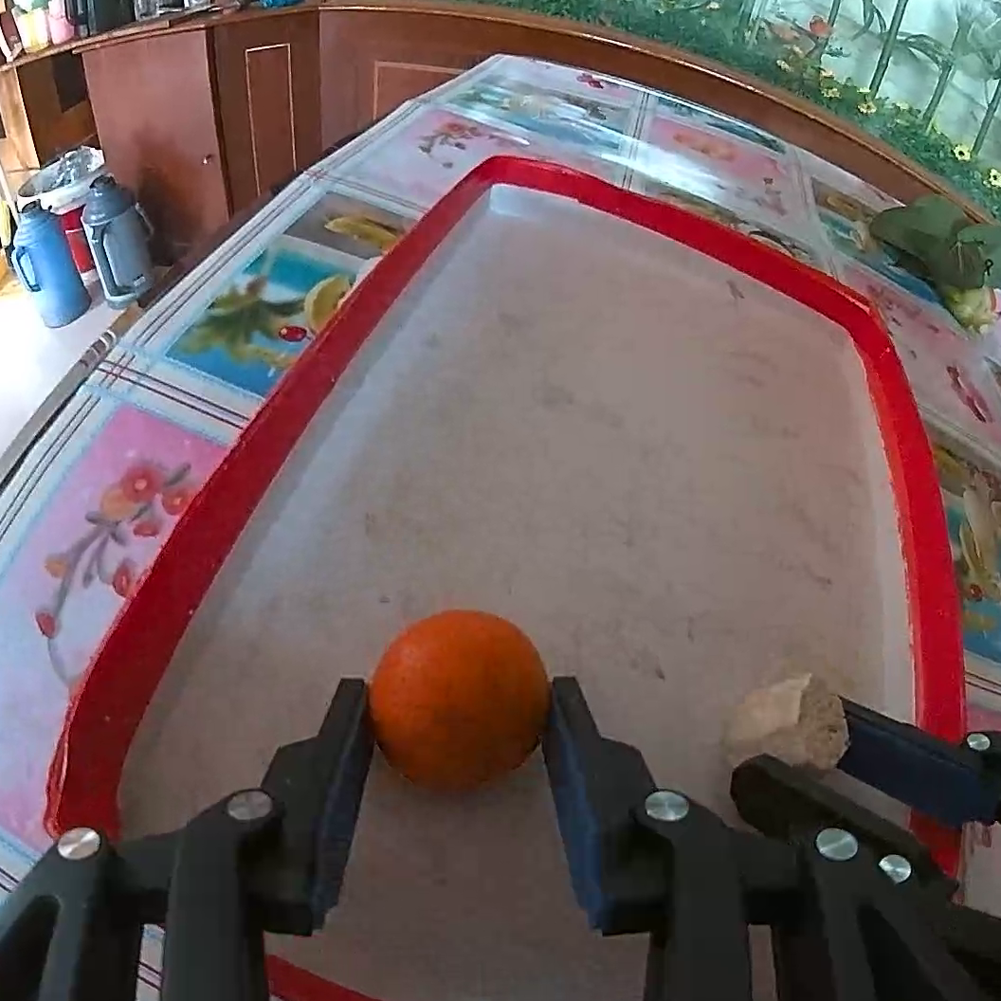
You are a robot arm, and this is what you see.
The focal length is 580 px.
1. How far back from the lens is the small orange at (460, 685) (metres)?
About 0.099 m
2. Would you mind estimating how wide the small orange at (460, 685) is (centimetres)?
About 3.5 cm
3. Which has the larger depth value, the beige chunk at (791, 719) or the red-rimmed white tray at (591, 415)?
The red-rimmed white tray
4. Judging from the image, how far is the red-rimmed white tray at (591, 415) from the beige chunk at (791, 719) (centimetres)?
About 11.1 cm
